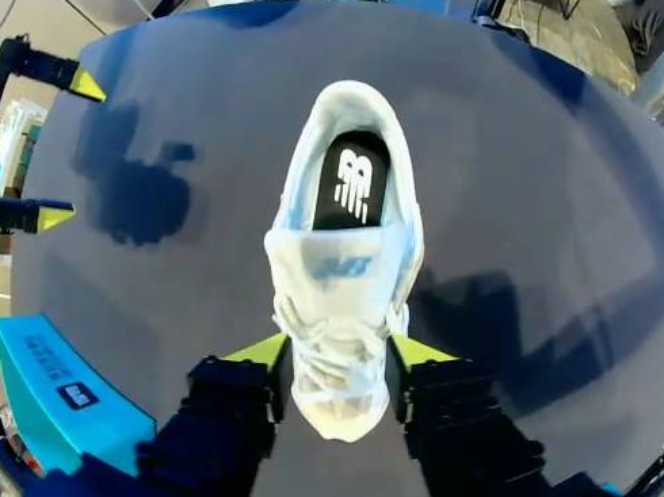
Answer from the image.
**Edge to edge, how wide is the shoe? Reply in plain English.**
Somewhere near 93 mm.

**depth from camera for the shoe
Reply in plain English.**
Estimated at 162 mm.

